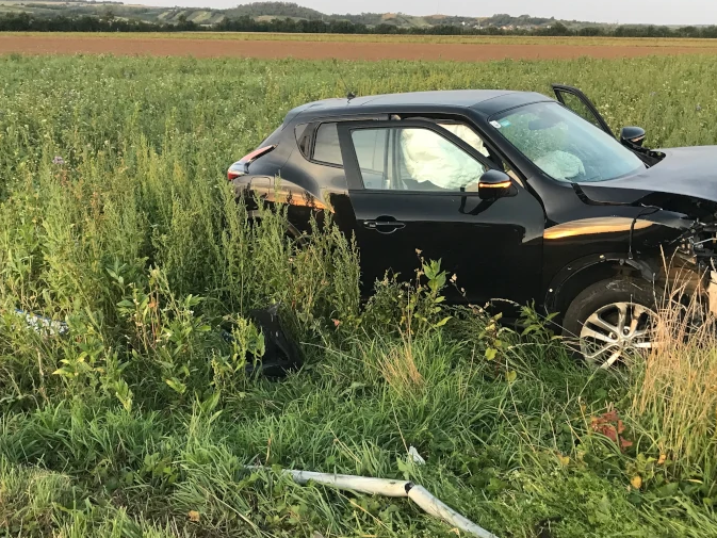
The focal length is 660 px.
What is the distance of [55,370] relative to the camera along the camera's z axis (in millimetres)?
4142

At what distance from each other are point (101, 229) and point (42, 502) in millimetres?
2517

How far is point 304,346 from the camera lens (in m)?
4.75

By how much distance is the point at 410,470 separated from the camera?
10.3 ft

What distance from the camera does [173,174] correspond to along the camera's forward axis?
6.52 metres

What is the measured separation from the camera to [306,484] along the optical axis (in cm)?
317

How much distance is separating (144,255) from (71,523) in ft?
8.89

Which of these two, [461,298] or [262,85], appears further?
[262,85]

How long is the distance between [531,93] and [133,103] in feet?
33.2

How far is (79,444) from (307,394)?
1.34 meters

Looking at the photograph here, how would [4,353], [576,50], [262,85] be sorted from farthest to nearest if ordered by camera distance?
[576,50]
[262,85]
[4,353]

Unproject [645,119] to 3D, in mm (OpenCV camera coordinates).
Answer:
(4829, -2527, 11538)

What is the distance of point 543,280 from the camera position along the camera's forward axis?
4503mm

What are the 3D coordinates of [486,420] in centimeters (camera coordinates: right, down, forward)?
(71, 85, 377)

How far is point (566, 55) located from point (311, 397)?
116 ft

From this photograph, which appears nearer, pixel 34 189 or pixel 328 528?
pixel 328 528

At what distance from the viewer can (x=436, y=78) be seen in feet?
58.5

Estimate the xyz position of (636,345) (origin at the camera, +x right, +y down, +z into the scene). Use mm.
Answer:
(1656, 458, 4088)

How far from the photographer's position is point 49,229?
451cm

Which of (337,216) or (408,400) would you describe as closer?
(408,400)

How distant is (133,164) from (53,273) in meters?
4.55

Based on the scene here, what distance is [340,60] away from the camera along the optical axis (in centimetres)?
3302

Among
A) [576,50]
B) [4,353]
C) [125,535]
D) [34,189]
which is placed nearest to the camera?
[125,535]
